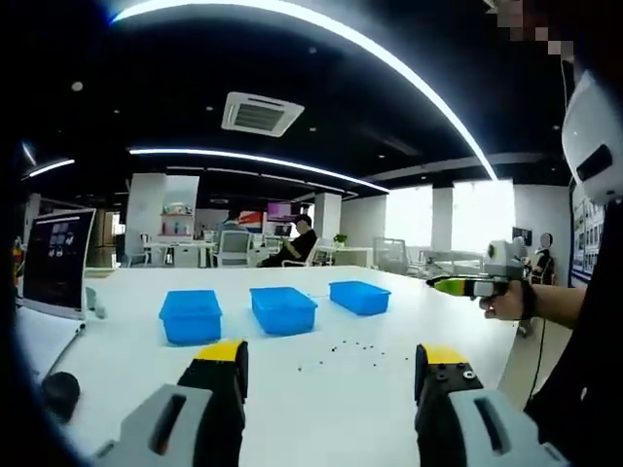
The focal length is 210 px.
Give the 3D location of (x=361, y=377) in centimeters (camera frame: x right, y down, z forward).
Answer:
(5.1, 18.1, 25.0)

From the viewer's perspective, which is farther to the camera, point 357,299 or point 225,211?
point 225,211

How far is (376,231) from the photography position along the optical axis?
5.421m

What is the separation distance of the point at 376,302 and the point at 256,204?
16.661ft

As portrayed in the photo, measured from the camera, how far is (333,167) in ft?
14.045

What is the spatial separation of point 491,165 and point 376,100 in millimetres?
2648

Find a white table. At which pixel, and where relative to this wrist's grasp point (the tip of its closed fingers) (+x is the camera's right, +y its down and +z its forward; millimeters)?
(389, 321), offset (161, 123, 345)

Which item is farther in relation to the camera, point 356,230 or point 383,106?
point 356,230

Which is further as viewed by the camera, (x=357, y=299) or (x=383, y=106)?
(x=383, y=106)

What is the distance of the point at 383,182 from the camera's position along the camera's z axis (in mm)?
4919

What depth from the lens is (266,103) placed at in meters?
1.832

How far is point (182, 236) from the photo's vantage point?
10.537ft

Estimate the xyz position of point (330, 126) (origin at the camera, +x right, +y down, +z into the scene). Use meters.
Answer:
(0.068, -1.836, 2.606)

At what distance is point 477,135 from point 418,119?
41.89 inches

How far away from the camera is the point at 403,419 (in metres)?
0.160

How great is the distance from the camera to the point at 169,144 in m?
2.431

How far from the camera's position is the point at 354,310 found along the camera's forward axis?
52.8cm

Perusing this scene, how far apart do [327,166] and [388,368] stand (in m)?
4.475
